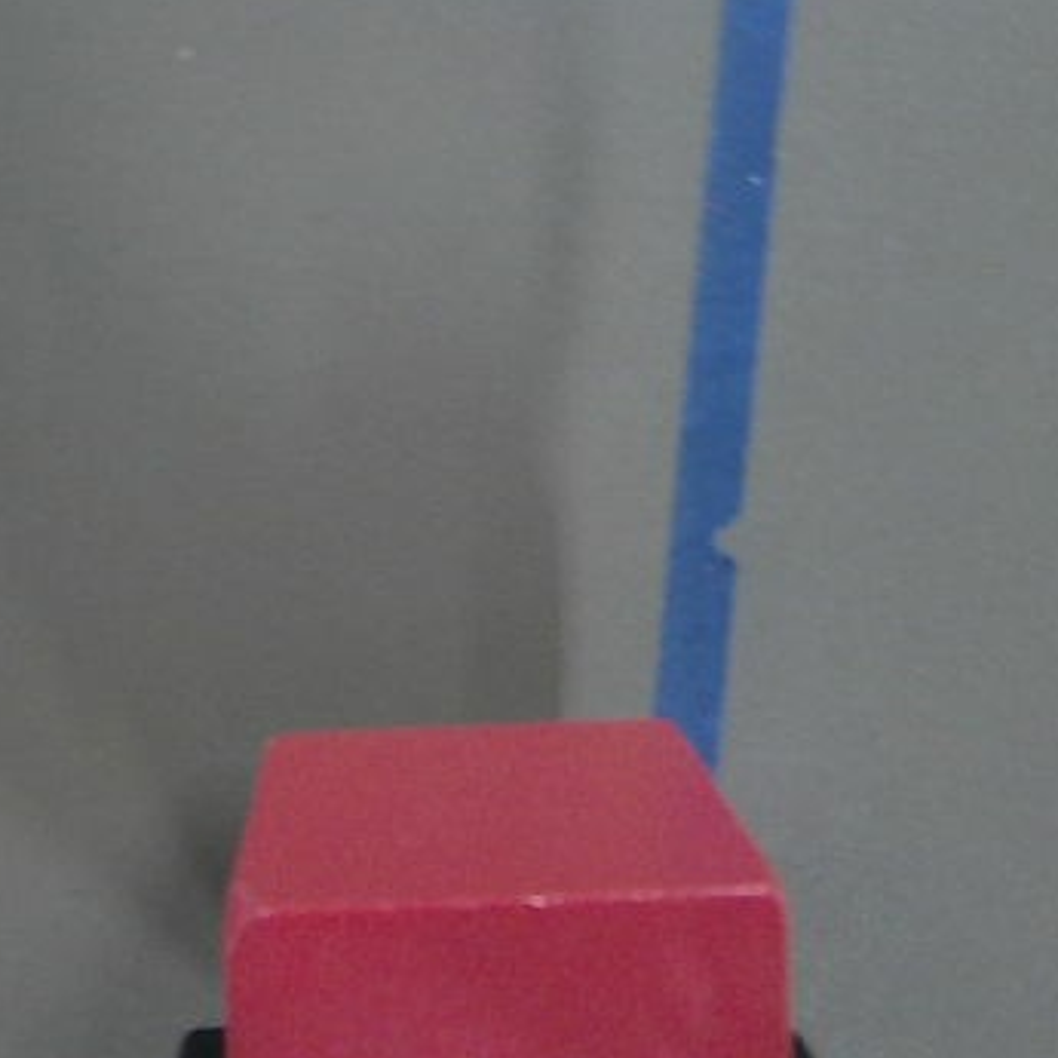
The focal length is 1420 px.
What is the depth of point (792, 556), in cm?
20.2
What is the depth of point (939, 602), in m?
0.204
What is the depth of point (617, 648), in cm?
20.0
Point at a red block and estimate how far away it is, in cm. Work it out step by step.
Location: (492, 890)
Edges: (234, 890), (780, 890)
Span in the image = 780 - 234 = 546 px
Physical span ~ 4.8 cm
Distance from the camera = focal length * physical span / span in the image = 1420 * 4.8 / 546 = 12.5 cm
